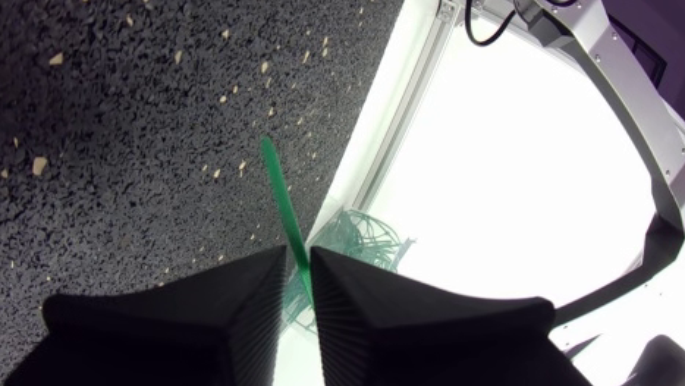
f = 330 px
The point at <308, 132> is at a depth of twenty-four centimetres.
The point at <314, 354> lies at a distance from the point at <154, 121> of about seventy centimetres.
The depth of the point at <226, 238> is twenty-one centimetres.
Between the point at <519, 244> and the point at <533, 107>, the more distant from the lens is the point at <519, 244>.
Comparing the point at <154, 121> and the point at <314, 354>, the smaller distance from the camera belongs to the point at <154, 121>.
